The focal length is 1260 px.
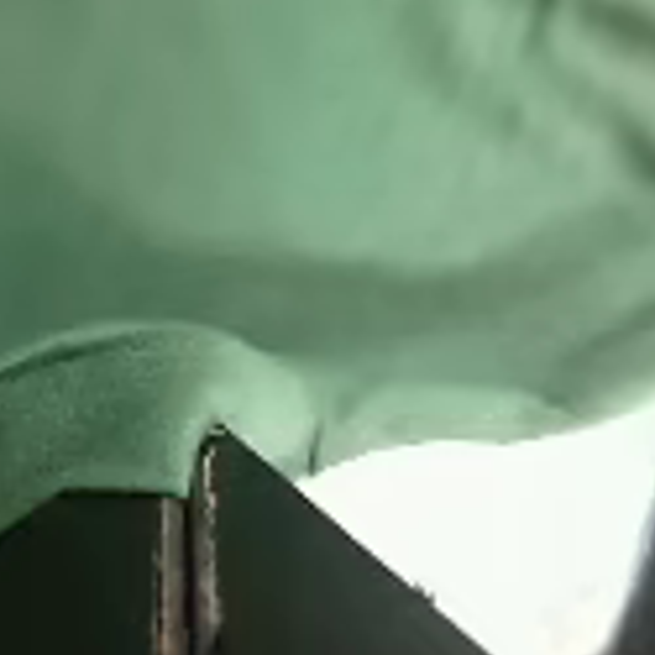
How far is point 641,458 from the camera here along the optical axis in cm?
67.5

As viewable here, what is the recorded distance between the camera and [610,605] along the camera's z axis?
0.731m

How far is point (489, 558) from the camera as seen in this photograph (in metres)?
0.548

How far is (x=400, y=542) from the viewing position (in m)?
0.465

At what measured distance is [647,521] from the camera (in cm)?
72.9

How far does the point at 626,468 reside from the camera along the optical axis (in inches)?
25.88

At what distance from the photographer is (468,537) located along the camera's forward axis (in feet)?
1.710

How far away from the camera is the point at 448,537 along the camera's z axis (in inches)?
19.74
